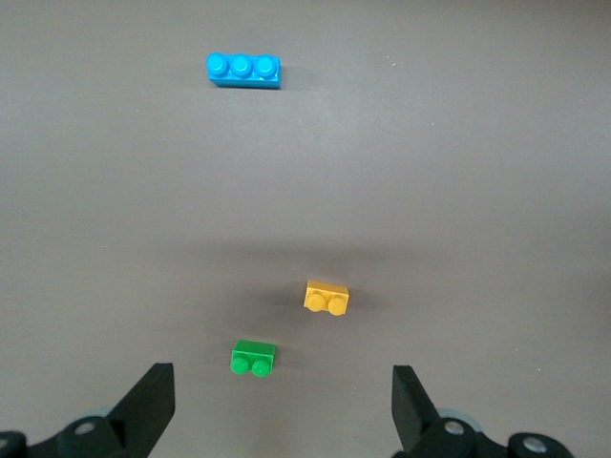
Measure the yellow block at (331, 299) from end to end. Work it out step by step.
Actual span ~ 6.1 cm
Edges: (305, 294), (346, 302)
Span in the image = sqrt((346 - 305)**2 + (302 - 294)**2) = 42 px
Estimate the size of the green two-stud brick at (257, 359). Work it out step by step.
Actual span ~ 6.0 cm
Edges: (232, 356), (272, 361)
Span in the image = sqrt((272 - 232)**2 + (361 - 356)**2) = 40 px
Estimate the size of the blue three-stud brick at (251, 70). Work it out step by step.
Actual span ~ 9.4 cm
Edges: (207, 69), (279, 72)
Span in the image = sqrt((279 - 207)**2 + (72 - 69)**2) = 72 px
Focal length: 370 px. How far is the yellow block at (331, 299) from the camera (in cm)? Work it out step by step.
Distance = focal length * actual span / span in the image = 370 * 6.1 / 42 = 53.7 cm
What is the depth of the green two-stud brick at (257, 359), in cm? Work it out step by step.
Distance = focal length * actual span / span in the image = 370 * 6.0 / 40 = 55.5 cm
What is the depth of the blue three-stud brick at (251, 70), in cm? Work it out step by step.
Distance = focal length * actual span / span in the image = 370 * 9.4 / 72 = 48.3 cm
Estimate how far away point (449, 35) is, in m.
0.516
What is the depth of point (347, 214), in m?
0.558
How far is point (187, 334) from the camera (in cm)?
59.3
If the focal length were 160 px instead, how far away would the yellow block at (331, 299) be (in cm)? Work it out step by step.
Distance = focal length * actual span / span in the image = 160 * 6.1 / 42 = 23.2 cm
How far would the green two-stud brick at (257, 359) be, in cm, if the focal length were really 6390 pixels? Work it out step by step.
Distance = focal length * actual span / span in the image = 6390 * 6.0 / 40 = 958.5 cm
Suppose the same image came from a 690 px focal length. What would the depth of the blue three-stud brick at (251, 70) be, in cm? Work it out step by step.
Distance = focal length * actual span / span in the image = 690 * 9.4 / 72 = 90.1 cm
